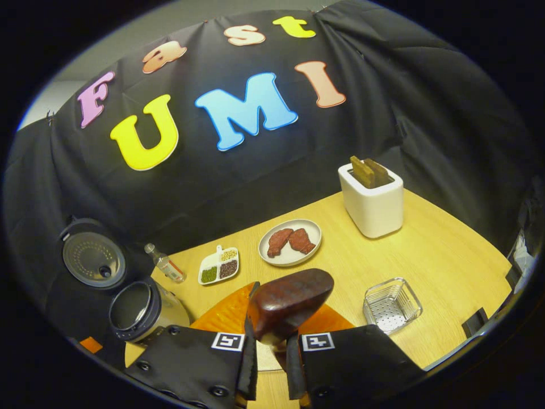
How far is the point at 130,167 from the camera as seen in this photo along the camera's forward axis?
2.007 ft

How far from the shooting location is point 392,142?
0.79m

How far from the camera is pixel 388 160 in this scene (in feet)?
2.72

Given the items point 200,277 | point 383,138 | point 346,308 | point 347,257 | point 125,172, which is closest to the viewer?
point 346,308

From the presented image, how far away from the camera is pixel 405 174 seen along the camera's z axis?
795 mm

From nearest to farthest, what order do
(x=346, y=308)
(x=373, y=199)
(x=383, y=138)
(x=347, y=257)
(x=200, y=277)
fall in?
1. (x=346, y=308)
2. (x=373, y=199)
3. (x=347, y=257)
4. (x=200, y=277)
5. (x=383, y=138)

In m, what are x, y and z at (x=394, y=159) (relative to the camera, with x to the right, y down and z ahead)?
(0.668, -0.283, 0.811)

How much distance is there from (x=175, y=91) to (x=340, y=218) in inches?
35.13

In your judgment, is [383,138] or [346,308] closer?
[346,308]

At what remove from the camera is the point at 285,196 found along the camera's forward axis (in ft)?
2.73

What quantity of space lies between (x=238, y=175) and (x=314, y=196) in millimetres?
372

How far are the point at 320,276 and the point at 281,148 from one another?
746mm

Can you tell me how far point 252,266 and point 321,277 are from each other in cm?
51.4

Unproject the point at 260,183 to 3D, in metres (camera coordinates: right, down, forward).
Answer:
(-0.053, -0.105, 0.784)

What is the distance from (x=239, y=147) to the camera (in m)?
0.71

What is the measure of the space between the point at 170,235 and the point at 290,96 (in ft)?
3.01

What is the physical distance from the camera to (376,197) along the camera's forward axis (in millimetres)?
369

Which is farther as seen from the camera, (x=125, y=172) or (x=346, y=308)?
(x=125, y=172)

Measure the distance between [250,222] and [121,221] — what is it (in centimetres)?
67.2

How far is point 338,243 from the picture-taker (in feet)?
1.62

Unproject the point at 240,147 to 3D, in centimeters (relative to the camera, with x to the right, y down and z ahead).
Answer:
(-13.2, -26.8, 71.3)

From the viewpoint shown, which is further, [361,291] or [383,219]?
[383,219]

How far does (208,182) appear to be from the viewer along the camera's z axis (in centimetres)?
73.4
